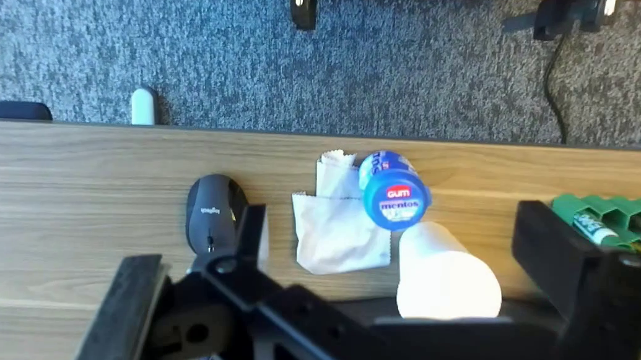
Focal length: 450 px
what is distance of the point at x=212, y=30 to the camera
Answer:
around 116.1 centimetres
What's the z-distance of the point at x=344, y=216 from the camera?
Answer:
around 49.1 centimetres
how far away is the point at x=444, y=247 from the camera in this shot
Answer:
around 40.7 centimetres
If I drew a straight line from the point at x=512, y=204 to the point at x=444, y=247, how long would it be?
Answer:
around 12.5 centimetres
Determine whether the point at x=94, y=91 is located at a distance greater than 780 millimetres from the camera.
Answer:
yes
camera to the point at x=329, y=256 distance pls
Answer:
around 50.0 centimetres
